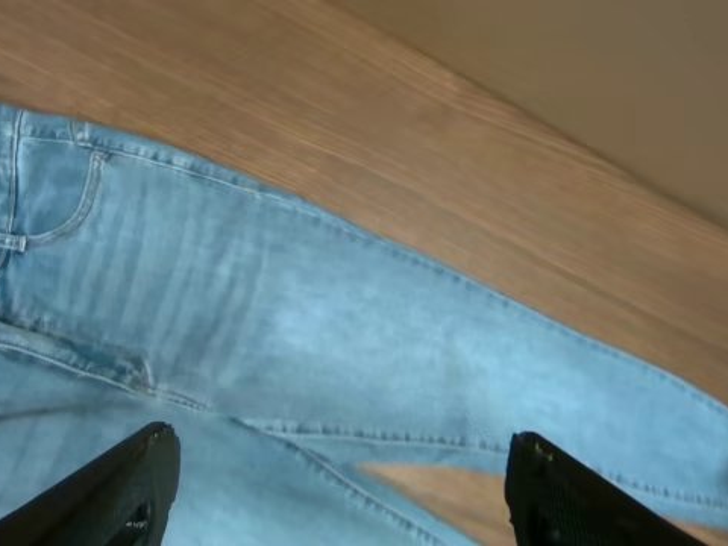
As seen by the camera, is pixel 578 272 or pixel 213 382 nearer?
pixel 213 382

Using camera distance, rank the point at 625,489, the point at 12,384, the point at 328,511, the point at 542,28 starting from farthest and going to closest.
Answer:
the point at 625,489, the point at 542,28, the point at 328,511, the point at 12,384

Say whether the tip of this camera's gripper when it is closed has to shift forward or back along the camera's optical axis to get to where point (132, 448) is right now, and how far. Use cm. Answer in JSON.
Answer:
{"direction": "back", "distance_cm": 1.7}

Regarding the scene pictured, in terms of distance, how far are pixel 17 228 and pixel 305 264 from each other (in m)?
0.257

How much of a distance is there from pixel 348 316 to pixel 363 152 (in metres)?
0.178

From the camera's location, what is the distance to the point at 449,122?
57.1 cm

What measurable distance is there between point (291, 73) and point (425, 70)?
0.520ft

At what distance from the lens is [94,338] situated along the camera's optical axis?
419 millimetres

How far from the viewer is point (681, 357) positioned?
0.607 metres

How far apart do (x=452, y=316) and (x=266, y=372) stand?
20.3cm

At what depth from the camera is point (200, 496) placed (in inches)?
16.56

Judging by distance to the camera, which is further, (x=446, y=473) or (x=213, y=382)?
(x=446, y=473)

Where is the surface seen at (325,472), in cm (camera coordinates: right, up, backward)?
(-3.7, -18.6, -45.6)

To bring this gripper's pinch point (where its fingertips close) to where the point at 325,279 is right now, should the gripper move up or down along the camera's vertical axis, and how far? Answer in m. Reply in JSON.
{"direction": "up", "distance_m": 0.027}

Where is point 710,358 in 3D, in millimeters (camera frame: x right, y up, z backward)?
(428, -106, -620)

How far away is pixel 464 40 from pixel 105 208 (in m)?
0.409

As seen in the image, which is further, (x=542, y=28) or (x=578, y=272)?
(x=578, y=272)

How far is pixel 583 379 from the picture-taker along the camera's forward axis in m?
0.558

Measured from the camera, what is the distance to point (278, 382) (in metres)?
0.459

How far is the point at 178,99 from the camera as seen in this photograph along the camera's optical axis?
48.2 centimetres

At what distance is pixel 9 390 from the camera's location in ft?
1.287

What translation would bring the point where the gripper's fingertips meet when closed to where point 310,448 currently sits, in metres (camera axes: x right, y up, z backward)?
(-0.046, -0.129, -0.361)

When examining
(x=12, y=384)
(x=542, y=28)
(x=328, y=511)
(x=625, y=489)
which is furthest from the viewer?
(x=625, y=489)

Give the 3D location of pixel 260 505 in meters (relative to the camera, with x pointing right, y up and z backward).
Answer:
(-0.093, -0.207, -0.433)

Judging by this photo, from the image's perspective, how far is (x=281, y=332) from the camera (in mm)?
468

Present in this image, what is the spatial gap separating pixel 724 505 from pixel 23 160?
2.723 ft

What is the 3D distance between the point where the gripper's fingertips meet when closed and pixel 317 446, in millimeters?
387
